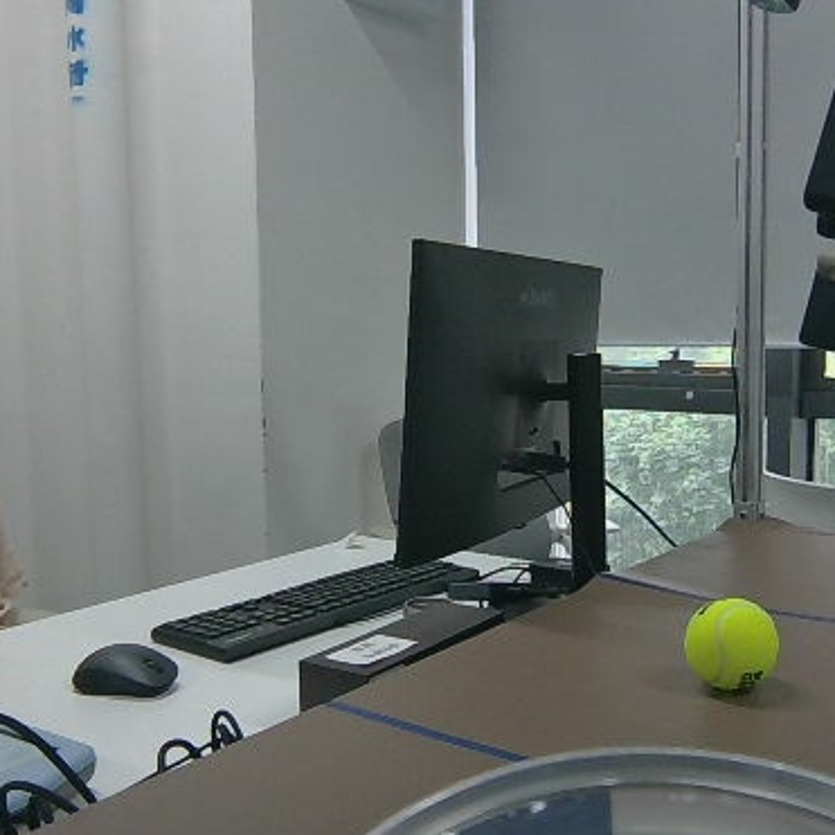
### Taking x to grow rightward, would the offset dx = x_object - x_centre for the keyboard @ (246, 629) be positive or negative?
negative

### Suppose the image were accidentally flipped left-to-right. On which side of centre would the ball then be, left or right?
left

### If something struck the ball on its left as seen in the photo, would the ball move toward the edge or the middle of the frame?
the edge

